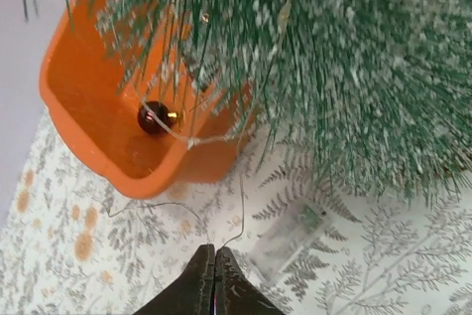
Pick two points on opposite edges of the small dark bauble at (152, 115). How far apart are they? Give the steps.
Physical size ≈ 3.7 cm
Edges: (146, 103), (161, 133)
Apparent size = √((161 − 146)² + (133 − 103)²) = 34 px
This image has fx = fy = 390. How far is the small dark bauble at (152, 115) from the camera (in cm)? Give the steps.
Distance = focal length × physical size / apparent size = 390 × 3.7 / 34 = 42.4 cm
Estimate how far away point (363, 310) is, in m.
0.293
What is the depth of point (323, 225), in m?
0.324
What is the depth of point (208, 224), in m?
0.398
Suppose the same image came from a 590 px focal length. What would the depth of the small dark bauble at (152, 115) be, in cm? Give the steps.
Distance = focal length × physical size / apparent size = 590 × 3.7 / 34 = 64.2 cm
